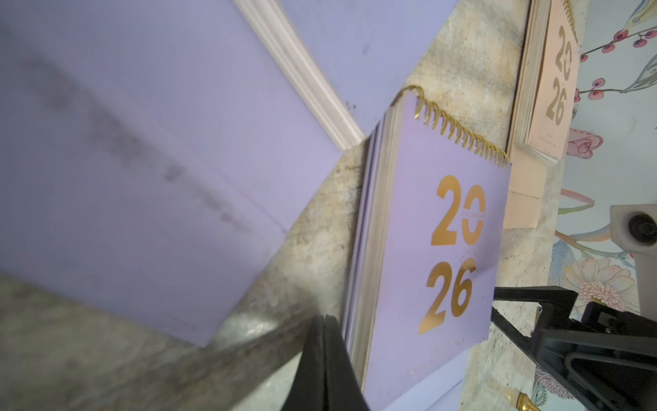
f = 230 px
Given pixel column 248, row 26 and pixel column 265, row 310, the farther one from the lens is pixel column 265, row 310.
From pixel column 265, row 310 to pixel column 541, row 194 it is 36.1 centimeters.
Comparing pixel column 251, row 219 with pixel column 368, row 162, the nearer to the camera is pixel column 251, row 219.
Pixel column 541, row 194 has a depth from the camera of 28.9 centimeters.
The range from the camera to pixel column 437, row 169 is 11.4 centimeters.
